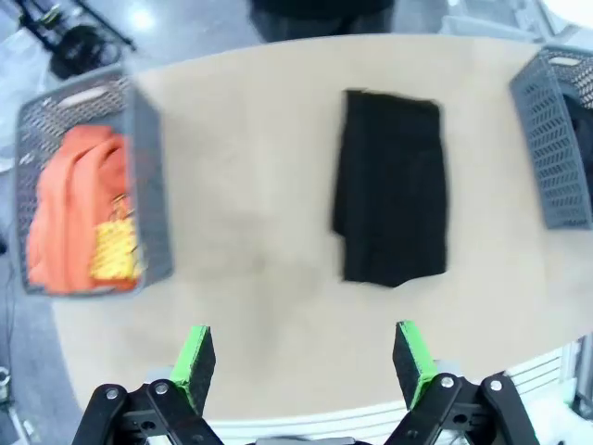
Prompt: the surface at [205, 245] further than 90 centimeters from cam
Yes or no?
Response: no

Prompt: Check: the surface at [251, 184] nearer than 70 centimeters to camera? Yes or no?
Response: yes

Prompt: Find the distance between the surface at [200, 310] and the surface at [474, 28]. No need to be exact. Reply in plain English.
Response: The distance of the surface at [200, 310] from the surface at [474, 28] is about 171 centimeters.

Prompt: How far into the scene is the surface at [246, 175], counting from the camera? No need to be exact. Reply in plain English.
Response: The depth of the surface at [246, 175] is 48 centimeters.

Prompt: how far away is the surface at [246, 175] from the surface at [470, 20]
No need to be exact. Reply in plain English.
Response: Going straight from the surface at [470, 20] to the surface at [246, 175] covers 154 centimeters.

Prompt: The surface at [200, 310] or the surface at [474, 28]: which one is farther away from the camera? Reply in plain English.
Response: Checking the surface at [200, 310] against the surface at [474, 28], the farther from the camera turns out to be the surface at [474, 28].

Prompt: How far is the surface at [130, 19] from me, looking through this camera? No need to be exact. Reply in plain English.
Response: The camera is separated from the surface at [130, 19] by 145 centimeters.

